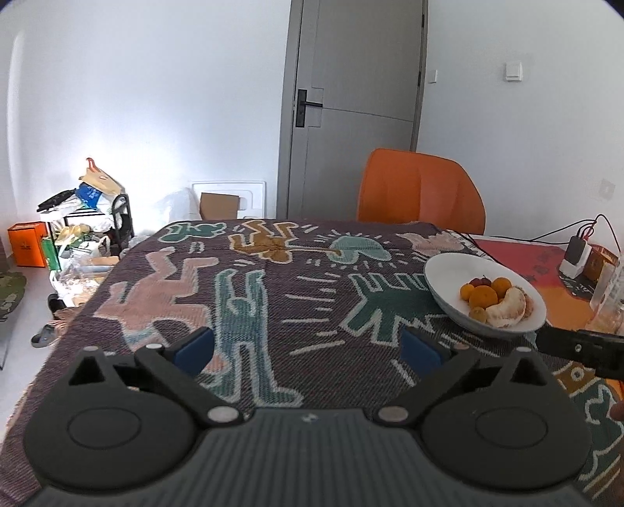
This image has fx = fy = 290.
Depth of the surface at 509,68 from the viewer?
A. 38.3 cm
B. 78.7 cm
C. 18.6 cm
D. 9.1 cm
B. 78.7 cm

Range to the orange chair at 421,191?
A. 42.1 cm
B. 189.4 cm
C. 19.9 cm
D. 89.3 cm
D. 89.3 cm

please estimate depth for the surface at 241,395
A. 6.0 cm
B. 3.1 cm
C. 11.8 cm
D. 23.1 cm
D. 23.1 cm

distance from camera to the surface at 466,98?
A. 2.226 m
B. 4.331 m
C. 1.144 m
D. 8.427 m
C. 1.144 m

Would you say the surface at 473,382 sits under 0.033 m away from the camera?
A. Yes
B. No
B. No

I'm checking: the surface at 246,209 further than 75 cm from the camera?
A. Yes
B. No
A. Yes

